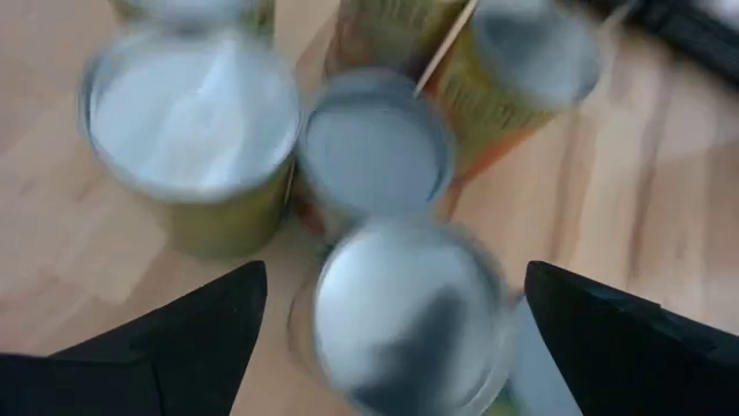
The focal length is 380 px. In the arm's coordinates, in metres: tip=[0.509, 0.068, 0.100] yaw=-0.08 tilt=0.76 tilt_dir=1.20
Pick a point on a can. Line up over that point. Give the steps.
Can: pixel (191, 103)
Spot straight below the gripper: (387, 282)
Error right in the picture ≈ -0.066 m
Error up in the picture ≈ 0.052 m
Picture right, in the arm's axes = (cos(yaw), sin(yaw)) = (cos(-0.08), sin(-0.08)) = (0.997, -0.080)
Picture up, in the arm's axes = (-sin(yaw), cos(yaw)) = (0.080, 0.997)
Move = error right * picture right + error up * picture up = -0.066 * (0.997, -0.080) + 0.052 * (0.080, 0.997) = (-0.062, 0.057) m
Target = tip + move = (0.509, 0.068) + (-0.062, 0.057) = (0.447, 0.125) m
Distance to move = sqrt((-0.062)^2 + 0.057^2) = 0.084 m
Lined up to begin with (within 0.02 m)? 0.084 >= 0.02, so no
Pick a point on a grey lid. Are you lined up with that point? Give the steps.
Grey lid: pixel (262, 90)
Spot straight below the gripper: (387, 282)
Error right in the picture ≈ -0.045 m
Error up in the picture ≈ 0.062 m
Picture right, in the arm's axes = (cos(yaw), sin(yaw)) = (cos(-0.08), sin(-0.08)) = (0.997, -0.080)
Picture up, in the arm's axes = (-sin(yaw), cos(yaw)) = (0.080, 0.997)
Move = error right * picture right + error up * picture up = -0.045 * (0.997, -0.080) + 0.062 * (0.080, 0.997) = (-0.040, 0.065) m
Target = tip + move = (0.509, 0.068) + (-0.040, 0.065) = (0.469, 0.133) m
Distance to move = sqrt((-0.040)^2 + 0.065^2) = 0.076 m
Lined up (within 0.02 m)? 0.076 >= 0.02, so no
